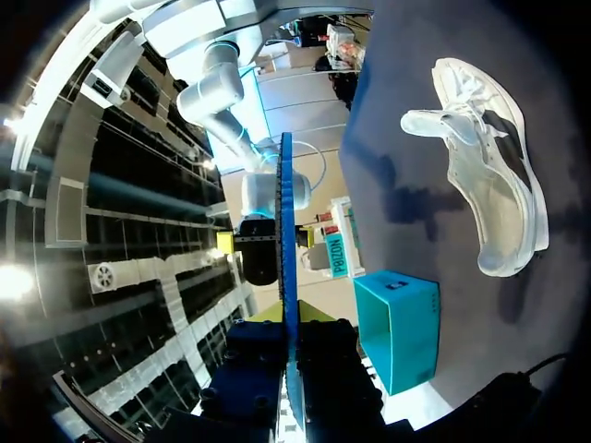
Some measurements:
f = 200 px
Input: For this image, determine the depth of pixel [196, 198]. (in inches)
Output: 210.6
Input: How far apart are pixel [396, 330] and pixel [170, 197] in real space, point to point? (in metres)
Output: 5.296
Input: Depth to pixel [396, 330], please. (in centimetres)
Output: 34.1
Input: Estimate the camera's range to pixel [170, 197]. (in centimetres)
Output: 427.8
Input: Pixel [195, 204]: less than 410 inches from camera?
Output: yes
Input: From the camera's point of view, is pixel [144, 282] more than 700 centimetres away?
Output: no
